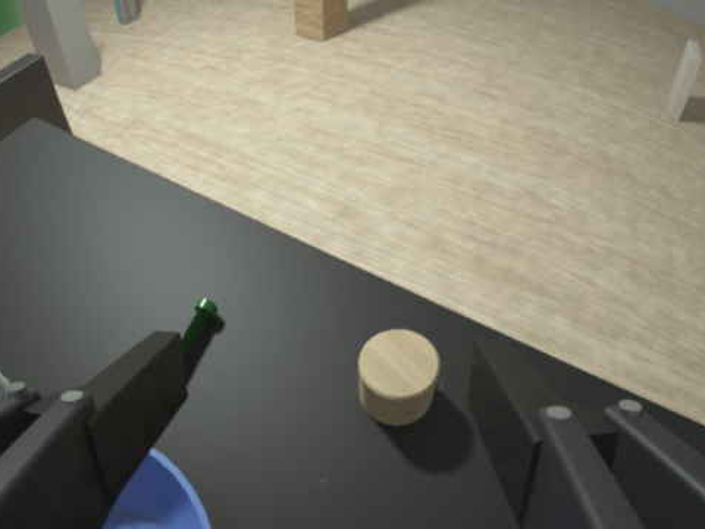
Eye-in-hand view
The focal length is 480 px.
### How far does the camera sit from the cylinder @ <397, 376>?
Roughly 0.202 m from the viewpoint.

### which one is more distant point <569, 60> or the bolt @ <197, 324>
Looks like point <569, 60>.

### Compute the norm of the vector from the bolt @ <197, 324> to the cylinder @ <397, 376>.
Somewhere around 0.116 m.

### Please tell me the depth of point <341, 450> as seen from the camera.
About 0.212 m.

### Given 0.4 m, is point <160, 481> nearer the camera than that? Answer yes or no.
yes

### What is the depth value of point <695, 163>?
Around 1.506 m.

